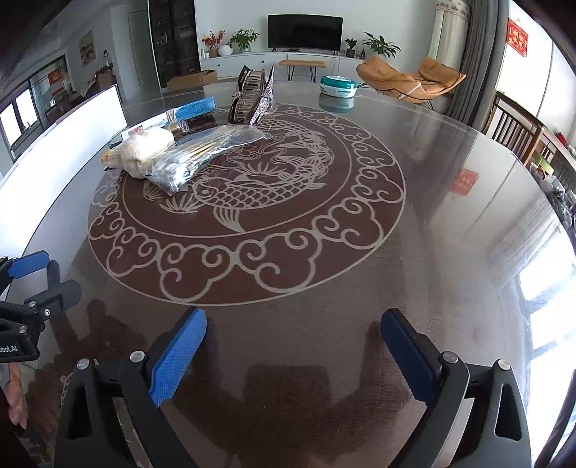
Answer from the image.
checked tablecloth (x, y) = Not in this picture.
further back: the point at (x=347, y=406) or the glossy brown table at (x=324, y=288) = The glossy brown table at (x=324, y=288).
